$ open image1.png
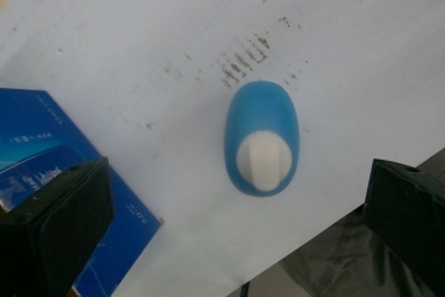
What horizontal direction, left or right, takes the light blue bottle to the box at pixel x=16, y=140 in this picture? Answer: Left
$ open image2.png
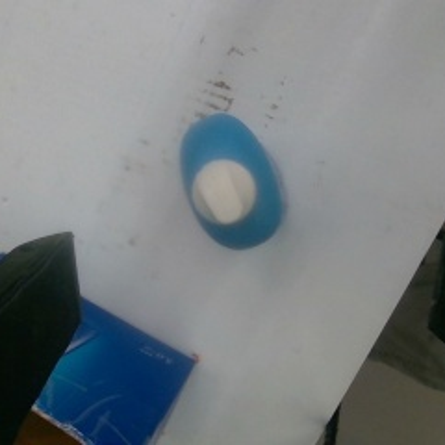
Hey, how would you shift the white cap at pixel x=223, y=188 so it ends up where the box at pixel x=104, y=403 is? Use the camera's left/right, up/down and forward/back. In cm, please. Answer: Left: 8.5 cm, down: 15.1 cm, forward: 9.7 cm
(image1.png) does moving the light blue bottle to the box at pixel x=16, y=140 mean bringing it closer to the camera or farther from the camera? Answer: Farther
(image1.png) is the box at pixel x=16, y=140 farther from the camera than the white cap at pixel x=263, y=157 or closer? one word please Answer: Farther
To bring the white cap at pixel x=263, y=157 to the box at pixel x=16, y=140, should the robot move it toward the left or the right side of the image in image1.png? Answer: Left
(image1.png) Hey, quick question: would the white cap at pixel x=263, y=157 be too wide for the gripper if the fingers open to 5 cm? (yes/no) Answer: No
